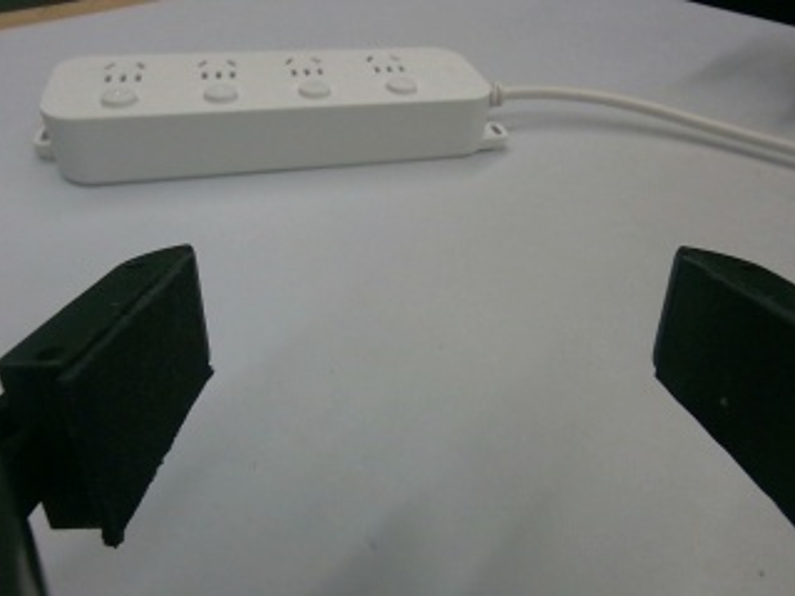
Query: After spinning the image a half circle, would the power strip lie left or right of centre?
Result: Right.
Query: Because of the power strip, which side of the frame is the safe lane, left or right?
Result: Right.
